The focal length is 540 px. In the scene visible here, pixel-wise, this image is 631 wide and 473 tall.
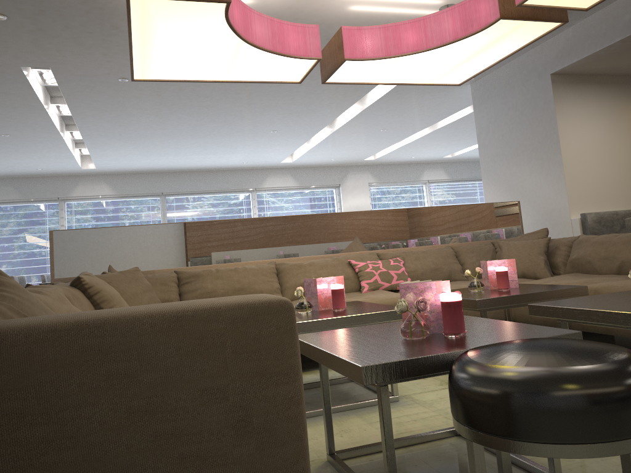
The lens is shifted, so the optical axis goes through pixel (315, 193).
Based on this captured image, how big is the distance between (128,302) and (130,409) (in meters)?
2.55

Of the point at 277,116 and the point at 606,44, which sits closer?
the point at 606,44

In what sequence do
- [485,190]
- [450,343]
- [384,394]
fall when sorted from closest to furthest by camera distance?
1. [384,394]
2. [450,343]
3. [485,190]

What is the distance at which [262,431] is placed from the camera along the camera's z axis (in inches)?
31.2

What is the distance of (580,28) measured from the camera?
4727 millimetres

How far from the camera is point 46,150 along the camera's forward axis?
7.72m

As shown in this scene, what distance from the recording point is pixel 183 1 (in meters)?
2.53

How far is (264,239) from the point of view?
160 inches

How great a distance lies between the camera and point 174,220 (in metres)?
10.3

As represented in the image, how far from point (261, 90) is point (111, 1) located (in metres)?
2.35

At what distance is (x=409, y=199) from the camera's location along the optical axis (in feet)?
39.0

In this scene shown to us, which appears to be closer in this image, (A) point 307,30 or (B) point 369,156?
(A) point 307,30

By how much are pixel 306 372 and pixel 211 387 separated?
8.53ft

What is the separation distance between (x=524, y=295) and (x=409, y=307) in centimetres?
119

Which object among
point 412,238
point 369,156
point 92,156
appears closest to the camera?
point 412,238

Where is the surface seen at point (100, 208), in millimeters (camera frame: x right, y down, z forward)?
(-3935, 272, 9983)

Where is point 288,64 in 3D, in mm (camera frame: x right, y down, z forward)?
(-175, -821, 3476)

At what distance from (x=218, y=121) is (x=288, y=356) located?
635cm

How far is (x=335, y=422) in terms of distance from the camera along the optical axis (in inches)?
87.9

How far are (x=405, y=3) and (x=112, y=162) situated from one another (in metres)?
6.40

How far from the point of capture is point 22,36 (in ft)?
13.4

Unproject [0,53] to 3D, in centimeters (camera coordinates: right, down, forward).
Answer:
(-250, -112, 433)

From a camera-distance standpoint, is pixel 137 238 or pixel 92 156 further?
pixel 92 156
